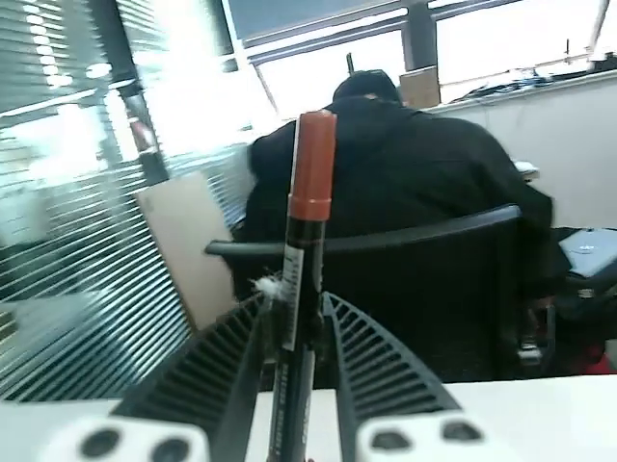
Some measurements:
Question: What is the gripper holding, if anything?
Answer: A marker with a red cap

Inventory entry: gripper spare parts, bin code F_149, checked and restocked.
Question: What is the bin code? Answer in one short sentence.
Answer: The bin code is F_149.

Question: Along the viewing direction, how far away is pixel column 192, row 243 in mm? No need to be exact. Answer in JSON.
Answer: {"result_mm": 1283}

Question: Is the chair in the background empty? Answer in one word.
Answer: No

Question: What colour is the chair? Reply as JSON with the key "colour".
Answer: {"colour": "black"}

